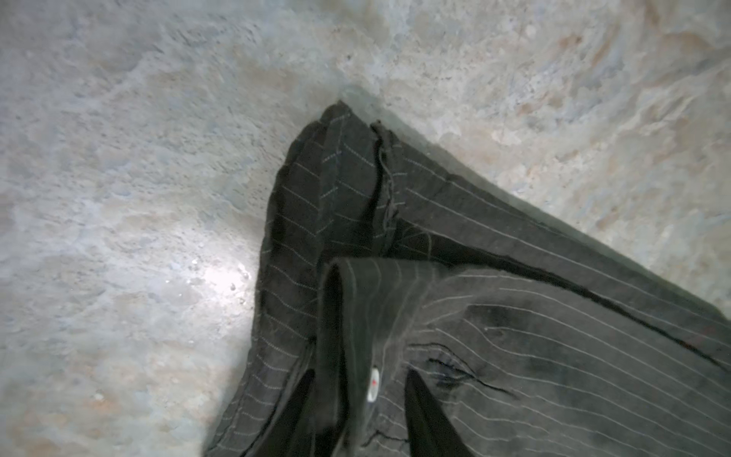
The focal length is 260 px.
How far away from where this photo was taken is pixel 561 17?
0.393 ft

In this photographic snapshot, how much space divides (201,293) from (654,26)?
259 mm

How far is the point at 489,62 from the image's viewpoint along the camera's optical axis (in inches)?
4.74

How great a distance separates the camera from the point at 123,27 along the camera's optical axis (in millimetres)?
97

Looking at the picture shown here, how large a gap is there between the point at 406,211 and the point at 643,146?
14.5cm

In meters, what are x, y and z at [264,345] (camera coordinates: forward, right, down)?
(0.129, -0.048, 0.052)

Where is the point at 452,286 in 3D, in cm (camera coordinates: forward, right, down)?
(12.8, 4.6, 2.5)

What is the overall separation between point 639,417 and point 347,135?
0.277 meters

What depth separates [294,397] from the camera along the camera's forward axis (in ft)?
0.256

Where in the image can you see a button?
(373, 384)

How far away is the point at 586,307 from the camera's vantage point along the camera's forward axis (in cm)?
15.4

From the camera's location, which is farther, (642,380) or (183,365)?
(642,380)

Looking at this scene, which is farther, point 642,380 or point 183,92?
point 642,380

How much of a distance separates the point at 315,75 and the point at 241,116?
0.119ft

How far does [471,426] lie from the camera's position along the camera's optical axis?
16.0 centimetres

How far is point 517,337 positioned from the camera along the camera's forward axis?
15.4cm

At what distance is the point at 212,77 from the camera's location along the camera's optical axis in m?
0.105

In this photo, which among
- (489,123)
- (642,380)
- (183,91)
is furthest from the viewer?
(642,380)
